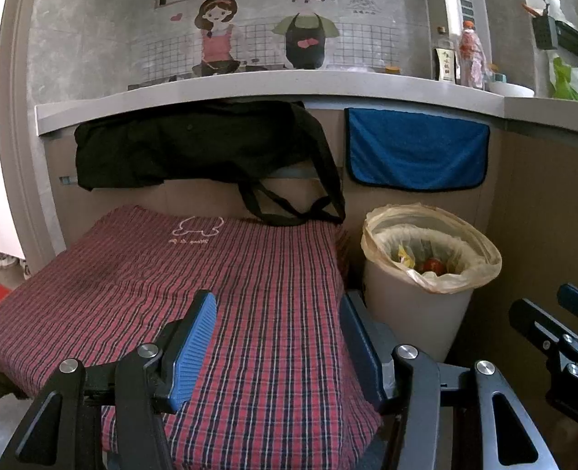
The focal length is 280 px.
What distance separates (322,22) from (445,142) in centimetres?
78.3

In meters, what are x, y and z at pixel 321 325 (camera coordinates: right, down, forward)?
(0.042, 0.115, 0.342)

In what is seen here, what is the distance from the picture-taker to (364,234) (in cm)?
51.3

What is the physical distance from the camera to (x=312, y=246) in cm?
53.3

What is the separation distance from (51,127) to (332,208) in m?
0.873

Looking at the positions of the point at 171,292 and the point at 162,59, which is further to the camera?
the point at 162,59

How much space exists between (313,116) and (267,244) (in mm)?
286

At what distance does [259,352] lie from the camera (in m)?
0.303

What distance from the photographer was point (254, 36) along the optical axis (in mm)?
957

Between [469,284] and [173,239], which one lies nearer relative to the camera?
[469,284]

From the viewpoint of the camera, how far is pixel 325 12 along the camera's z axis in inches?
34.83

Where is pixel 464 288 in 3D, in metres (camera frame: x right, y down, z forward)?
(0.277, 0.087, 0.377)

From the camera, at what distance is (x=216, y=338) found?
1.051 ft

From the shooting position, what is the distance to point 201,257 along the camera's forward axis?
0.494m

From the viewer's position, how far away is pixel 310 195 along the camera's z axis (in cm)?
63.9

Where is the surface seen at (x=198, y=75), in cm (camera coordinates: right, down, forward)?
(-39.3, -69.4, 104.4)

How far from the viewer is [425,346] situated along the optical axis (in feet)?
1.466

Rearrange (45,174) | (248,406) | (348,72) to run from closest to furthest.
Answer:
1. (248,406)
2. (348,72)
3. (45,174)

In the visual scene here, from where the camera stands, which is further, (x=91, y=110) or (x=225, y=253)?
(x=91, y=110)

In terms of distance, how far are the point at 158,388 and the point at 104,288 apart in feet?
1.413

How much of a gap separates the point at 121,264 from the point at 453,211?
2.453 ft

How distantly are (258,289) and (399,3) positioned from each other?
124.2 centimetres

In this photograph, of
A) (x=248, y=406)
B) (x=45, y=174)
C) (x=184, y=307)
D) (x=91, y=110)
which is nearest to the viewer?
(x=248, y=406)
